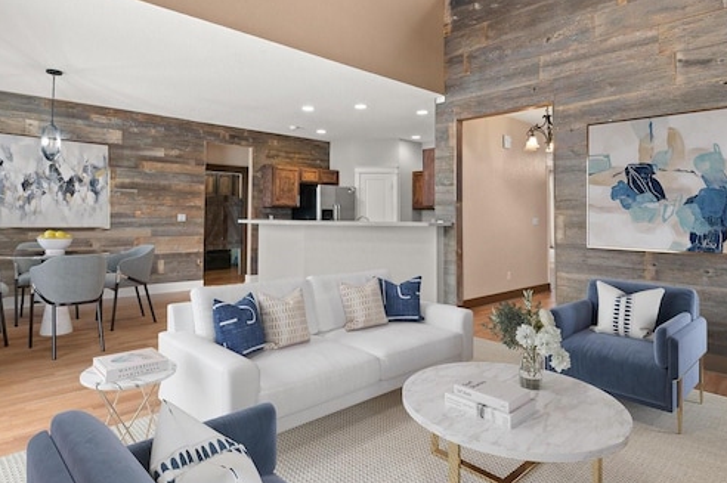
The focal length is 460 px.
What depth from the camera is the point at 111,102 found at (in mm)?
6167

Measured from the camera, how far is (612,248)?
4.49m

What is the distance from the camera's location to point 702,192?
13.0 feet

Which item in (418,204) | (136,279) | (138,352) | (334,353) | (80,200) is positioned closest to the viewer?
(138,352)

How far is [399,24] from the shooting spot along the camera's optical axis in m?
5.10

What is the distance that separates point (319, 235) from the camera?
17.7ft

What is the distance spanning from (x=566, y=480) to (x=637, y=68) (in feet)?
12.2

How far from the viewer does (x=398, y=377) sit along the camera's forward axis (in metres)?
2.88

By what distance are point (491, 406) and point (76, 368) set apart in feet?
11.0

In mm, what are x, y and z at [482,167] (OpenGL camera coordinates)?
(1632, 1026, -6415)

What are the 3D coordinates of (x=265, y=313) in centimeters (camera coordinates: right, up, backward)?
(-60, -44, -276)

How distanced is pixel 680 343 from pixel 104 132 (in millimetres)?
7019

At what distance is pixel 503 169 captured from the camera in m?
6.91

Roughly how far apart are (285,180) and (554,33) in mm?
5011

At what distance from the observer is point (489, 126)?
6562 mm

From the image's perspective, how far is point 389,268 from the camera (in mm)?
5731

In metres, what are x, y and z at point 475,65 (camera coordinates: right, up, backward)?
(1.30, 2.08, -5.44)

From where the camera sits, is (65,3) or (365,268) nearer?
(65,3)

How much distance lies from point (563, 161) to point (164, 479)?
474 cm

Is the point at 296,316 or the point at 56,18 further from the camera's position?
the point at 56,18

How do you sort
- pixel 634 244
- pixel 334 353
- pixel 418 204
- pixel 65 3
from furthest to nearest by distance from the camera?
pixel 418 204 → pixel 634 244 → pixel 65 3 → pixel 334 353

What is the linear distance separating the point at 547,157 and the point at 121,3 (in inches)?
276

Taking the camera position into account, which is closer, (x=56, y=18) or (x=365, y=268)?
(x=56, y=18)
